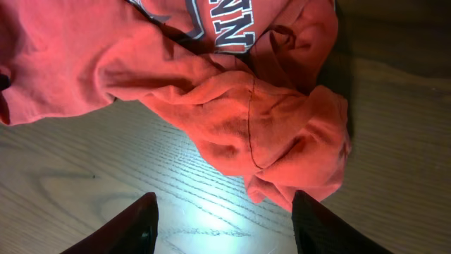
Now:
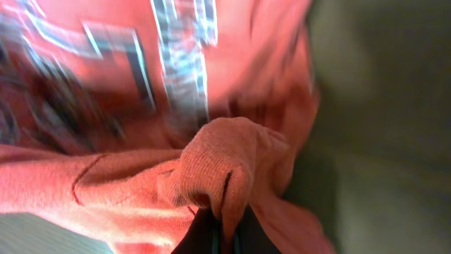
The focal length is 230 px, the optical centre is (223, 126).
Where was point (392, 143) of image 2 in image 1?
[404, 51]
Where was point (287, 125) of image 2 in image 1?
[315, 39]
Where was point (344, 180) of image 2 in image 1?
[359, 84]
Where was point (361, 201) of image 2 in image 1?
[372, 100]
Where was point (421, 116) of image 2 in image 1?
[436, 24]
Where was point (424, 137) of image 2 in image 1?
[435, 43]
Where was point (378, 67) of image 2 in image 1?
out of view
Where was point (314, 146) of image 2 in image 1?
[337, 56]
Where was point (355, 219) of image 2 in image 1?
[365, 113]
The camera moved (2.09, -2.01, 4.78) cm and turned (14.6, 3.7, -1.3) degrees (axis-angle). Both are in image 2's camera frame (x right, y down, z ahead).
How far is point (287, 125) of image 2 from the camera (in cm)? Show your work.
In image 1: (315, 39)
Lens distortion: small
With the camera's turn undone = (315, 39) rotated by (-14.6, -3.7, 1.3) degrees = (295, 104)
Shift in y = 104 − 125 = -21 px
Pixels from centre = 104 − 126 = -22 px
Depth = (focal length × move down − pixels from centre × move ahead) ÷ shift = (230 × (-2.01) − (-22) × 4.78) ÷ (-21) = (-462.3 − (-105.16)) ÷ (-21) = -357.14 ÷ (-21) = 17.0 cm
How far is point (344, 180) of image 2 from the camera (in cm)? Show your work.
In image 1: (359, 84)
Lens distortion: small
With the camera's turn undone = (359, 84) rotated by (-14.6, -3.7, 1.3) degrees = (338, 146)
Shift in y = 146 − 180 = -34 px
Pixels from centre = 146 − 126 = 20 px
Depth = (focal length × move down − pixels from centre × move ahead) ÷ shift = (230 × (-2.01) − 20 × 4.78) ÷ (-34) = (-462.3 − 95.6) ÷ (-34) = -557.9 ÷ (-34) = 16.4 cm
